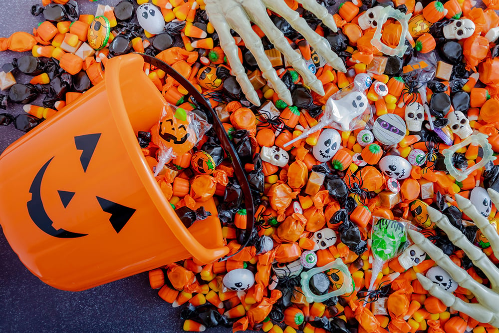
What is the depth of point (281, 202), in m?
0.57
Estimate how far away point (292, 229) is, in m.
0.57
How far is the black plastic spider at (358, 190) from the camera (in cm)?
57.8
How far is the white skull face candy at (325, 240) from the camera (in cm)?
57.8
